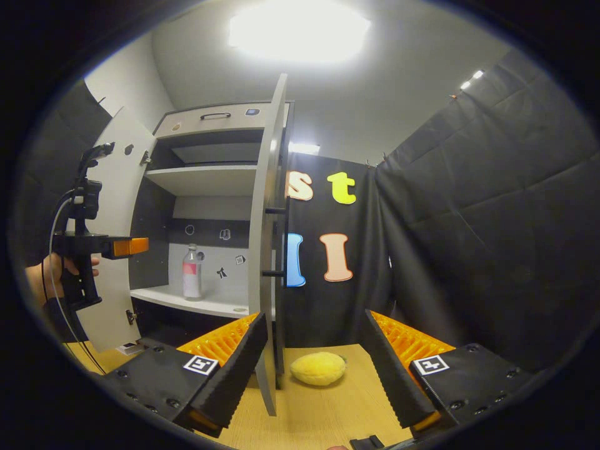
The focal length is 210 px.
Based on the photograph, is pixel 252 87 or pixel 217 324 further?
pixel 252 87

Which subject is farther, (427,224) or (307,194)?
(307,194)

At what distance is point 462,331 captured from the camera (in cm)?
48.1

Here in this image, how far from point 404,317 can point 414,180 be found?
32.49 inches

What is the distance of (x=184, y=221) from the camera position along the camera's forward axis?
0.73 m

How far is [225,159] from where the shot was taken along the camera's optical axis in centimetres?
74.4

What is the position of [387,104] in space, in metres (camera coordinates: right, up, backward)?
(0.834, 1.373, -1.520)

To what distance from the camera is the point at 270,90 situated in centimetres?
169.5

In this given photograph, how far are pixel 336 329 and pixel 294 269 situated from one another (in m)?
0.47

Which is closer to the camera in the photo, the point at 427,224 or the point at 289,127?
the point at 289,127

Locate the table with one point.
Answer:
[321,412]

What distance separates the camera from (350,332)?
0.97 metres

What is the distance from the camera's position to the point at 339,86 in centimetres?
140.3

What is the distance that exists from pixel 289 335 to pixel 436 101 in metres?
2.55

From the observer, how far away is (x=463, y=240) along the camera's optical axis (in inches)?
22.78

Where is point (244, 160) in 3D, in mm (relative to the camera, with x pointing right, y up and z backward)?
(-229, 299, -761)

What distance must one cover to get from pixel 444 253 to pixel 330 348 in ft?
2.65

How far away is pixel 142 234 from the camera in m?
0.53
